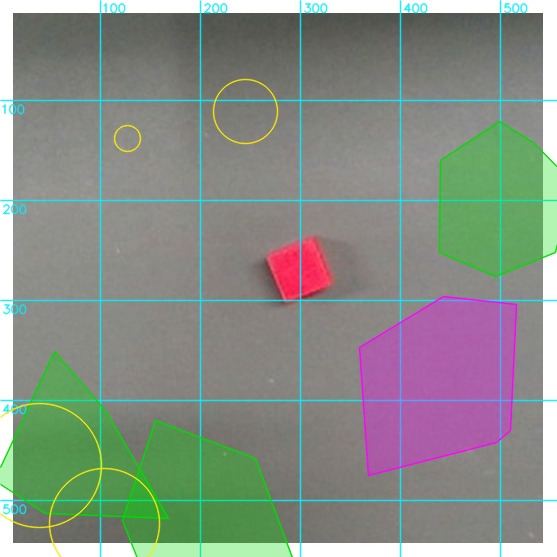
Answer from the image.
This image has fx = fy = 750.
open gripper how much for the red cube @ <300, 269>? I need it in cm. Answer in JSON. {"answer_cm": 4.1}
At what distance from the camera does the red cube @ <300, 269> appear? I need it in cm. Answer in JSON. {"answer_cm": 53.0}
